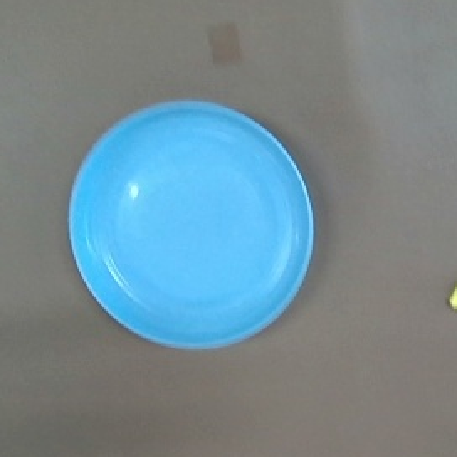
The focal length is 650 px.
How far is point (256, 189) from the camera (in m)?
0.541
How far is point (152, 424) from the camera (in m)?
0.591
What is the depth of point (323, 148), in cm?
54.0
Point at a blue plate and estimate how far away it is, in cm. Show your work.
Location: (190, 224)
Edges: (191, 101), (191, 348)
Apparent span = 348 - 101 = 247 px
True span ≈ 20.1 cm
Distance from the camera = focal length × true span / apparent span = 650 × 20.1 / 247 = 52.9 cm
